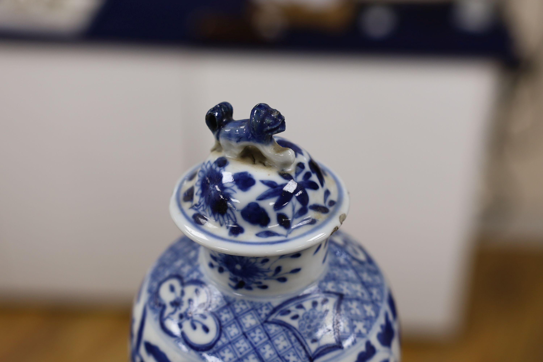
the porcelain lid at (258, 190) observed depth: 42.9 cm
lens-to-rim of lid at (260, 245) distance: 42.1 cm
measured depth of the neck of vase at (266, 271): 44.9 cm
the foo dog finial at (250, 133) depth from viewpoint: 42.0 cm
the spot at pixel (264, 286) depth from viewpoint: 45.5 cm
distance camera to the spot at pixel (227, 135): 42.8 cm
